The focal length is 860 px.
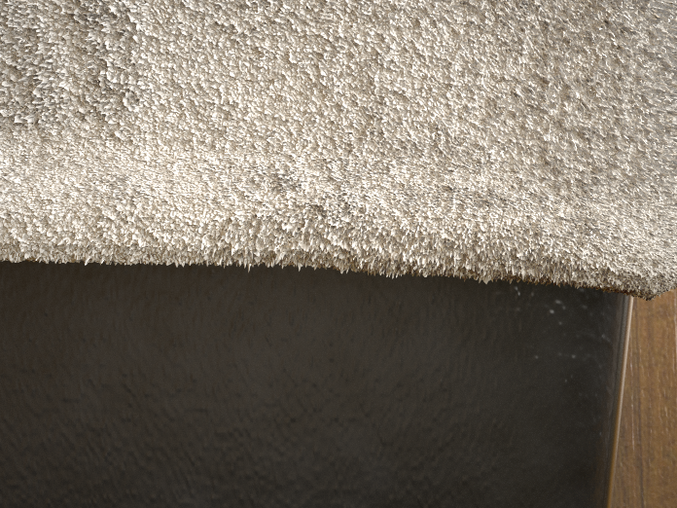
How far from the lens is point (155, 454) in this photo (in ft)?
1.23

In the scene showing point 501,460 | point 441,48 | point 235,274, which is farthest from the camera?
point 501,460

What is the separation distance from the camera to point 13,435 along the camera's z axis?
0.37 metres

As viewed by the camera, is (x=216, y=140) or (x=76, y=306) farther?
(x=76, y=306)

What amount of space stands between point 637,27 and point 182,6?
16cm

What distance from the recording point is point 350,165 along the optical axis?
302 mm

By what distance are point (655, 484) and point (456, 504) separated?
41 cm

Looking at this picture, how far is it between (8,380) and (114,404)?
0.15 ft

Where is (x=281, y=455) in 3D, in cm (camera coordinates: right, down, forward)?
(-2, 9, 37)

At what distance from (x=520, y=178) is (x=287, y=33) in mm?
97

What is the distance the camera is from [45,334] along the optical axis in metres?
0.36

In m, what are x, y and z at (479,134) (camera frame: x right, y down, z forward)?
(0.05, -0.04, 0.30)

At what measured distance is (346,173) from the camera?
0.99 ft

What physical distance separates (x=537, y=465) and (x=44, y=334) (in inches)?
8.5

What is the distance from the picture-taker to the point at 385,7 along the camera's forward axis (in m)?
0.29

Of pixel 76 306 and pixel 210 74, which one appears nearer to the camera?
pixel 210 74

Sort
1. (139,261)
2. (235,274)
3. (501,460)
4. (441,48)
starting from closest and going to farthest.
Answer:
(441,48) < (139,261) < (235,274) < (501,460)

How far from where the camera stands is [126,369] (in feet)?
1.18

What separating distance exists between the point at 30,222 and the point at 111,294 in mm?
53

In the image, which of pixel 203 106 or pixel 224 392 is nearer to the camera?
pixel 203 106

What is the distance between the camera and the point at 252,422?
1.21 ft

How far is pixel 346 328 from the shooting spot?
35 cm

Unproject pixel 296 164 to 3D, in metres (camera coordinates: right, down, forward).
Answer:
(-0.01, -0.03, 0.30)
